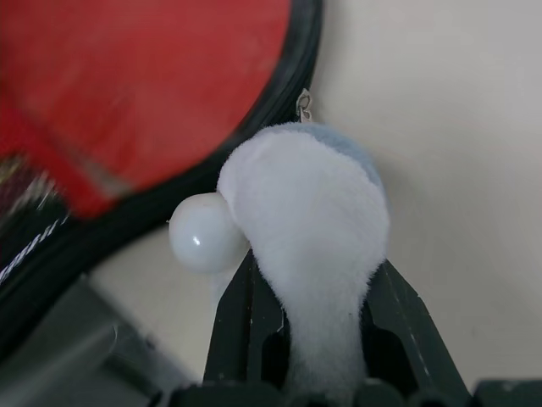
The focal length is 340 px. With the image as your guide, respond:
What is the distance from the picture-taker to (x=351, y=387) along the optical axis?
0.202 ft

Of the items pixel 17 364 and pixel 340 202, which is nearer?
pixel 340 202

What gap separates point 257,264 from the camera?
7.5 centimetres

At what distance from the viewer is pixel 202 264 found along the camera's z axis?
3.56 inches

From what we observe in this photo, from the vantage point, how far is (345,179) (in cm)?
7.3

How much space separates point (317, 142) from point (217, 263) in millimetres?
41

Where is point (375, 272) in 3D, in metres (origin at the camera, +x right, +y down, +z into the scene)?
(0.024, 0.015, 0.072)

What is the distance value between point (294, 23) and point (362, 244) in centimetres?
12.7

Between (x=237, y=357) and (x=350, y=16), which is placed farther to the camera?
(x=350, y=16)

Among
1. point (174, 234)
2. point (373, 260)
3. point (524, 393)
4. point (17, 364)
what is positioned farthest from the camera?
point (17, 364)

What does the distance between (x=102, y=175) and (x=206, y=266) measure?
0.288ft

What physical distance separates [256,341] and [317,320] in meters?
0.013

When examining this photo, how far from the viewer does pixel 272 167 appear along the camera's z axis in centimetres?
7.5

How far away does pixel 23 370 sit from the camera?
0.485 ft

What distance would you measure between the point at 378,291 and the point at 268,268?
2.3 cm

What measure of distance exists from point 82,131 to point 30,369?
11.1cm

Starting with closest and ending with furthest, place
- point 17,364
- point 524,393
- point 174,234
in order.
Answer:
point 524,393
point 174,234
point 17,364

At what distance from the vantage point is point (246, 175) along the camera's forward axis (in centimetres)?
7.9

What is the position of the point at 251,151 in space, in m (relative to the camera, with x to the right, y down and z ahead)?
(-0.004, -0.013, 0.081)

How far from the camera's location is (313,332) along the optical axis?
0.063 metres

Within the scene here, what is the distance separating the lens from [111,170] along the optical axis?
151 millimetres

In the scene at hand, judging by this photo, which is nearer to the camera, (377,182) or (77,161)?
(377,182)

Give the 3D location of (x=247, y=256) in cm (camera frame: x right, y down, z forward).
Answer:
(-0.5, 1.3, 8.1)
